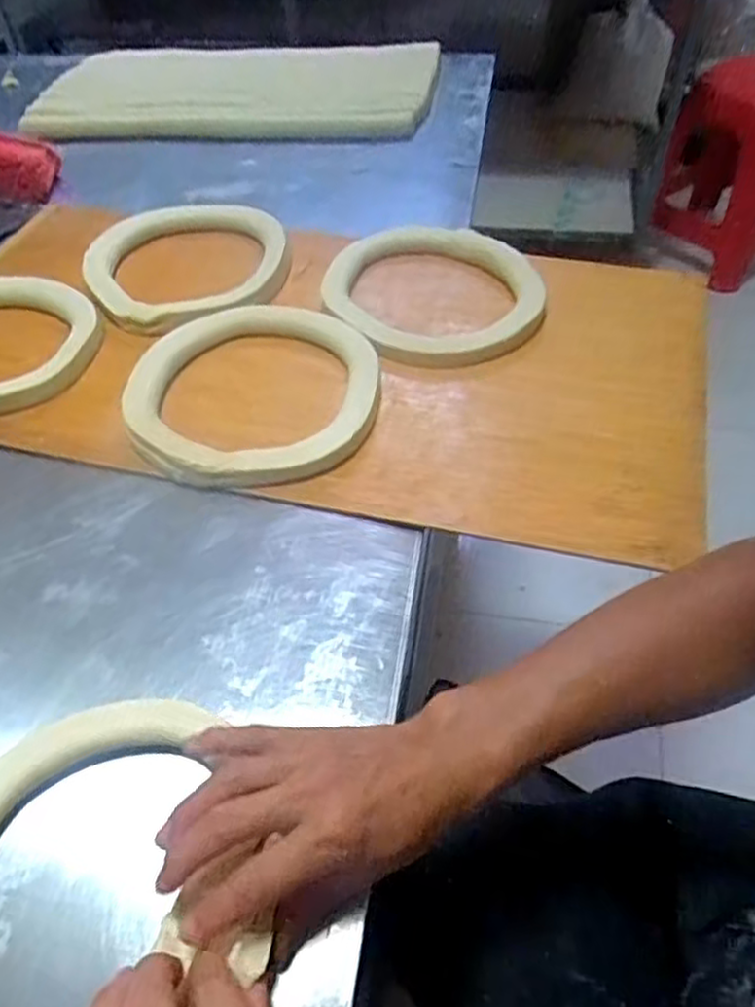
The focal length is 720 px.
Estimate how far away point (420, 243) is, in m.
0.723
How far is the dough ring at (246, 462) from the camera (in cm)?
65.6
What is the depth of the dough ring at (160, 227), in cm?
80.8
